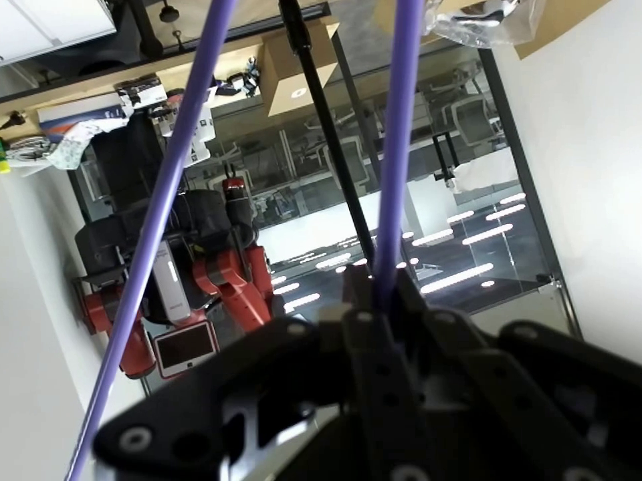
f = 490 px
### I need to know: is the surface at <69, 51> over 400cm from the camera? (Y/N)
N.

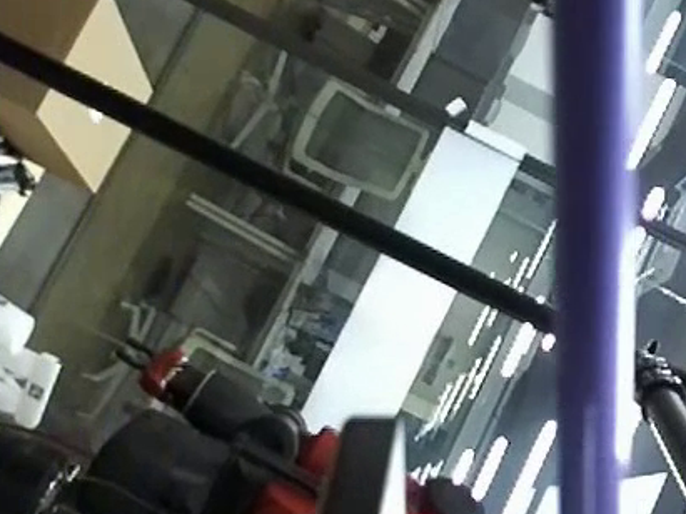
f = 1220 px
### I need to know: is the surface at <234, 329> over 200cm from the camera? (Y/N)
Y.

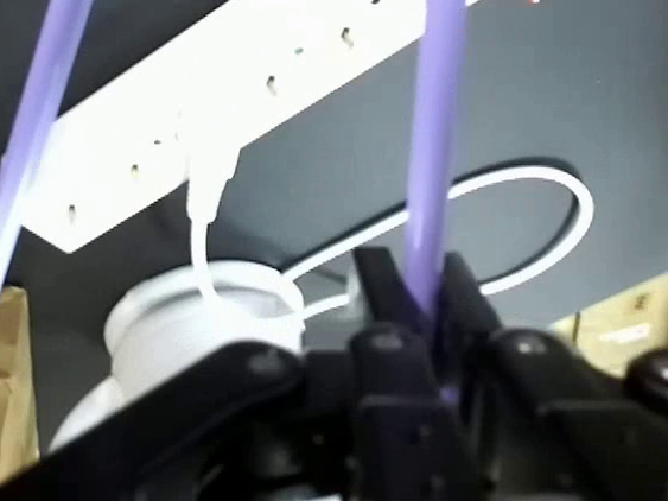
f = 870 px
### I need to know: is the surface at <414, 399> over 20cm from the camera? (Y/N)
N.

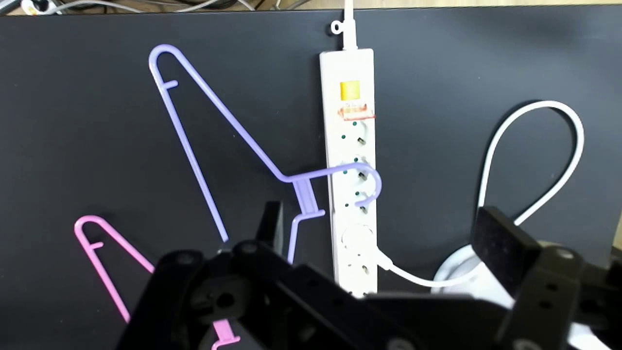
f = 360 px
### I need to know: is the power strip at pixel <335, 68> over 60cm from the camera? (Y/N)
N.

